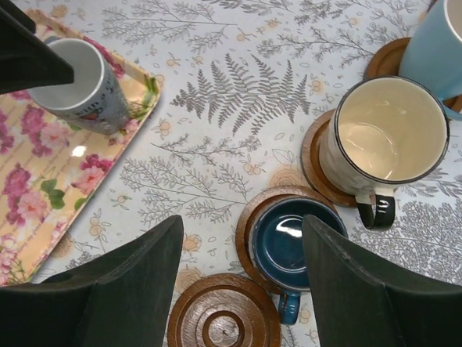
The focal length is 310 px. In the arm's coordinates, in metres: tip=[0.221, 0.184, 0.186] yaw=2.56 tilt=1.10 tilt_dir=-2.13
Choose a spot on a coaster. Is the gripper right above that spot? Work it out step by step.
Coaster: at (224, 319)
Going straight down, the gripper lands at: (251, 234)
Offset right in the image ≈ -0.029 m
Offset up in the image ≈ -0.078 m
Image right, in the arm's axes = (cos(yaw), sin(yaw)) = (cos(2.56), sin(2.56)) = (-0.836, 0.549)
Image up, in the arm's axes = (-sin(yaw), cos(yaw)) = (-0.549, -0.836)
Move = offset right × image right + offset up × image up = -0.029 × (-0.836, 0.549) + (-0.078) × (-0.549, -0.836) = (0.067, 0.049) m
Goal = tip + move = (0.221, 0.184) + (0.067, 0.049) = (0.288, 0.233) m
Length of the move = √(0.067² + 0.049²) = 0.083 m
Lined up (within 0.02 m)? 0.083 ≥ 0.02, so no
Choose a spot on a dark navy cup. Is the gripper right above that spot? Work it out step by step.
Dark navy cup: at (277, 253)
Going straight down, the gripper lands at: (251, 234)
Offset right in the image ≈ 0.022 m
Offset up in the image ≈ -0.015 m
Image right, in the arm's axes = (cos(yaw), sin(yaw)) = (cos(2.56), sin(2.56)) = (-0.836, 0.549)
Image up, in the arm's axes = (-sin(yaw), cos(yaw)) = (-0.549, -0.836)
Move = offset right × image right + offset up × image up = 0.022 × (-0.836, 0.549) + (-0.015) × (-0.549, -0.836) = (-0.010, 0.025) m
Goal = tip + move = (0.221, 0.184) + (-0.010, 0.025) = (0.211, 0.209) m
Length of the move = √((-0.010)² + 0.025²) = 0.027 m
Lined up (within 0.02 m)? 0.027 ≥ 0.02, so no
